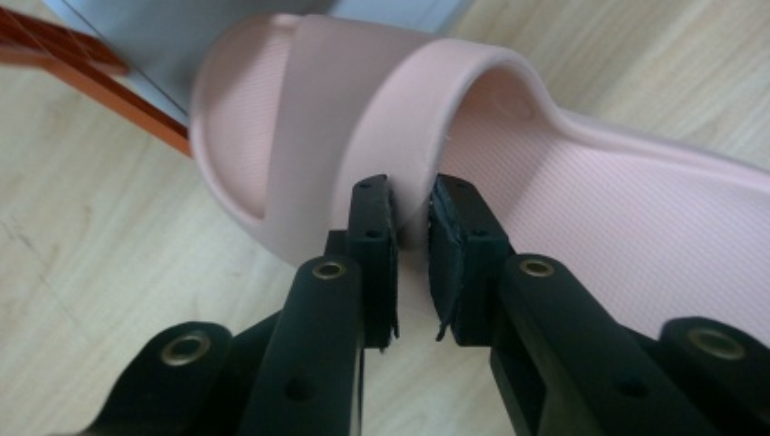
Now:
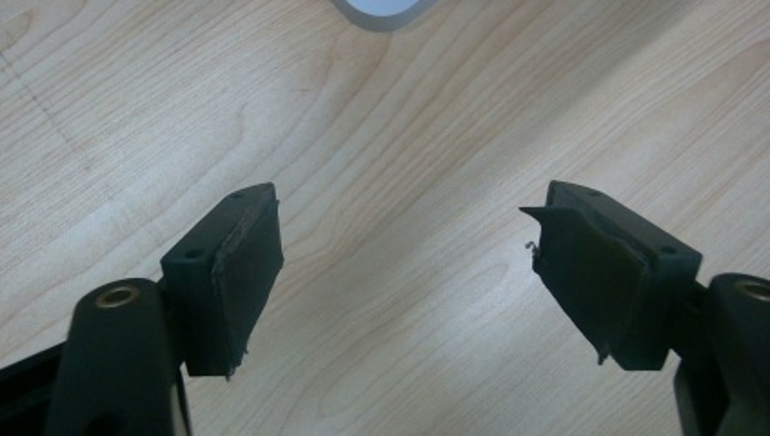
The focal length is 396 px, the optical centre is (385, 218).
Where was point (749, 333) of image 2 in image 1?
on the gripper
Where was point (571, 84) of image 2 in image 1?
hidden
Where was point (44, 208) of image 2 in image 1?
[81, 391]
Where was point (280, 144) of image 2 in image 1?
[225, 324]
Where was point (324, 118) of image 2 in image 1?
[255, 297]
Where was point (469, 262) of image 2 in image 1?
[388, 417]
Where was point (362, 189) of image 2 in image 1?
hidden
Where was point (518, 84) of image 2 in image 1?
hidden
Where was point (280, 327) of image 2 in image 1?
out of view
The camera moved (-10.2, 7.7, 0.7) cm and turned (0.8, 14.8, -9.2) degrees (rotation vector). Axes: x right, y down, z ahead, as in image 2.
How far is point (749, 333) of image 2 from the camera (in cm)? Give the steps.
Same point in image 1: it moves with the camera, so can't triangulate
Estimated depth ≈ 5.8 cm
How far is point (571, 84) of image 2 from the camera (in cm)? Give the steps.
Same point in image 1: hidden, so can't triangulate
Estimated depth ≈ 19.4 cm
